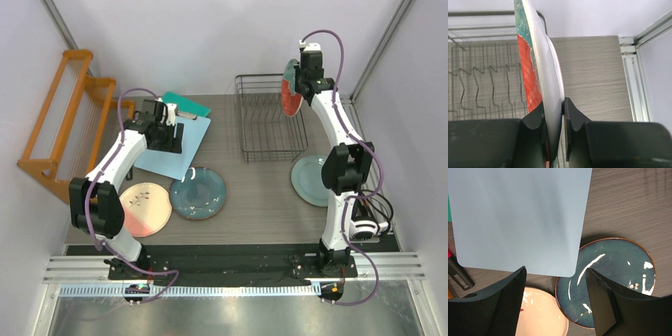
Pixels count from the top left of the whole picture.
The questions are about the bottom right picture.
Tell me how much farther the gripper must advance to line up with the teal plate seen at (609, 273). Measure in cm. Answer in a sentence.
Ignoring sideways offset, the teal plate seen at (609, 273) is ahead of the fingertips along the gripper's axis by 7.4 centimeters.
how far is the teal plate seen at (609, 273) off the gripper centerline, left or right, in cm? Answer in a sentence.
The lateral offset of the teal plate seen at (609, 273) from the gripper fingertips is 11.0 centimeters to the right.
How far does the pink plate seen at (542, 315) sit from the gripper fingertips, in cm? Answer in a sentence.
Right now, the pink plate seen at (542, 315) is 21.1 centimeters from the gripper tips.
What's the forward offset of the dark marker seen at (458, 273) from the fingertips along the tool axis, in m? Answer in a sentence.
Looking down the gripper's axis, the fingertips are behind the dark marker seen at (458, 273) by 0.057 meters.
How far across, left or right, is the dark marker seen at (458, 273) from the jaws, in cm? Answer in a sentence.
Laterally, the dark marker seen at (458, 273) lies away from the gripper tips by 19.2 centimeters to the left.
